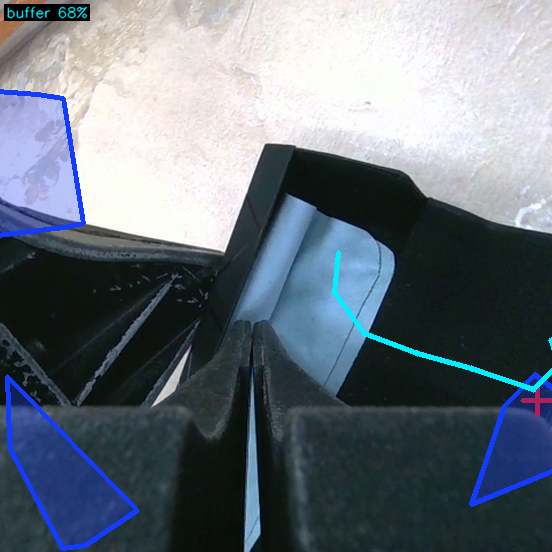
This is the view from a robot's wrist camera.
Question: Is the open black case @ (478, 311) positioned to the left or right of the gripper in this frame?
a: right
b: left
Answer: a

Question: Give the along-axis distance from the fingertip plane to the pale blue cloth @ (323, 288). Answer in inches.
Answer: 0.3 in

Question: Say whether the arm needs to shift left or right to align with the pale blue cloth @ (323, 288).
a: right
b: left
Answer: a

